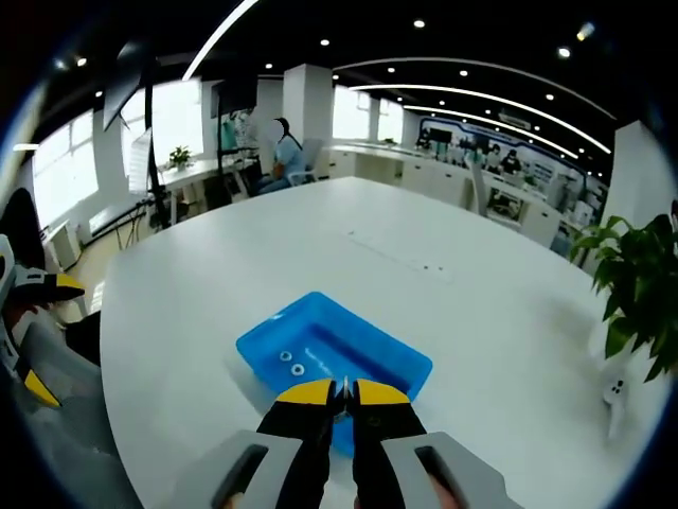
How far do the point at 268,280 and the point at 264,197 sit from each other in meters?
0.53

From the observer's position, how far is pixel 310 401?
0.08 metres

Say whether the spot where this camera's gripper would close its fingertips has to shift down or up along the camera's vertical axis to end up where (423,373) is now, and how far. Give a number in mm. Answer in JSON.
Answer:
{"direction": "down", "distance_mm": 38}

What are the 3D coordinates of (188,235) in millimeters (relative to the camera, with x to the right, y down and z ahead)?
(-430, -93, 517)

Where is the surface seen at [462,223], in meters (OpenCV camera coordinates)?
(0.410, -0.156, 0.674)

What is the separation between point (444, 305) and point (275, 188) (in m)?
1.99

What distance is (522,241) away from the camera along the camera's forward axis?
2.013ft

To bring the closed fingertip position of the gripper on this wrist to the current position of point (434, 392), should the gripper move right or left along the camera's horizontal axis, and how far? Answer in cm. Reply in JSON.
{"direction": "right", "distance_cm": 10.5}

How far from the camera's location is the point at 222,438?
6.12 inches

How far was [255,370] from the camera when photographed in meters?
0.19

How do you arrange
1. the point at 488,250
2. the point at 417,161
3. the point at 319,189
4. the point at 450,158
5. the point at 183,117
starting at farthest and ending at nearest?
the point at 450,158 > the point at 183,117 > the point at 417,161 > the point at 319,189 > the point at 488,250

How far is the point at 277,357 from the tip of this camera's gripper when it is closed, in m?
0.15

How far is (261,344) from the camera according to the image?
0.751ft

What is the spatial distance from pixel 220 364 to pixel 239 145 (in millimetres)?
1714

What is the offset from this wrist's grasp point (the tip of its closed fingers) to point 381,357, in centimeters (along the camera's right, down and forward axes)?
(4.1, 3.7, 10.8)

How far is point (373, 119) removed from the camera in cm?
502.4

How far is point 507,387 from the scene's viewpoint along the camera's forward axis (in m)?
0.21

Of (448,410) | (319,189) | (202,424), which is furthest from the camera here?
(319,189)

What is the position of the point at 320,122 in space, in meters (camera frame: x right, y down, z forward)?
(-0.375, -2.587, 3.336)

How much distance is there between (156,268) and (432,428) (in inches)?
22.95

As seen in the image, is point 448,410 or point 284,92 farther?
point 284,92

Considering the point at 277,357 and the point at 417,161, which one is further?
the point at 417,161

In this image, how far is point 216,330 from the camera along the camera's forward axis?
0.903ft

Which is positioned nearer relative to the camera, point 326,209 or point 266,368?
point 266,368

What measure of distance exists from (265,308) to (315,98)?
13.045 feet

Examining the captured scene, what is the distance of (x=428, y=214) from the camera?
0.70 metres

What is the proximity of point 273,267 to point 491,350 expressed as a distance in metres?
0.40
